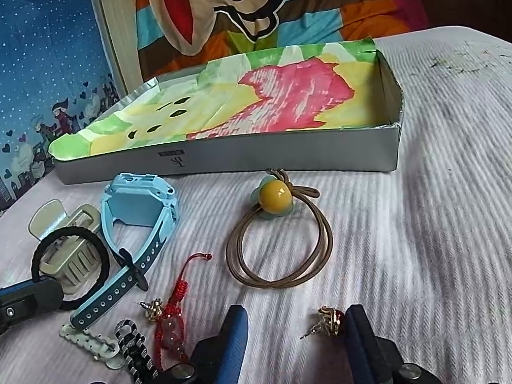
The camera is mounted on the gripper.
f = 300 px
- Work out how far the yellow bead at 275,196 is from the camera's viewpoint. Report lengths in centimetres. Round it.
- 16 cm
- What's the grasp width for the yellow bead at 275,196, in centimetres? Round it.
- 2 cm
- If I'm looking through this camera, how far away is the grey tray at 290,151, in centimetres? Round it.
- 19 cm
